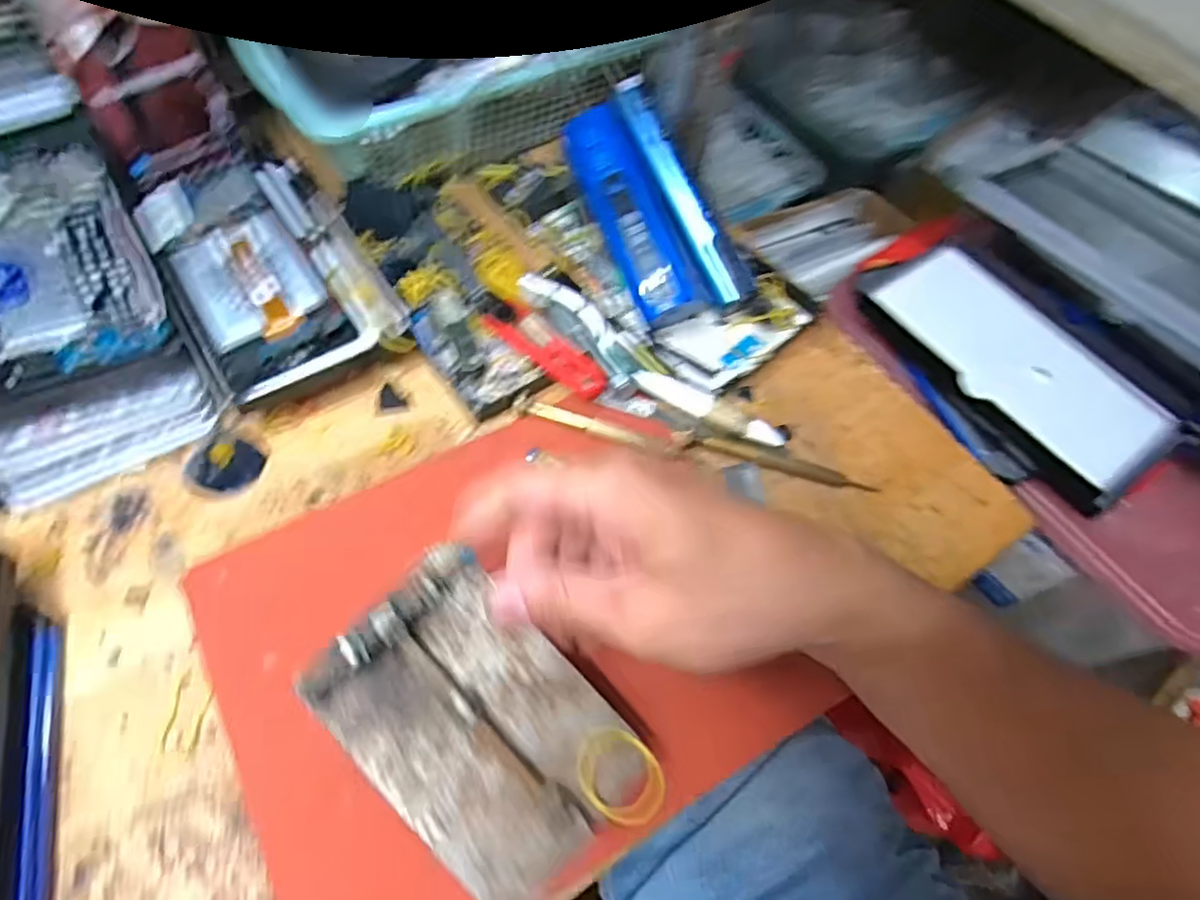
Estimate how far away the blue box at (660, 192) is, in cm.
41.4
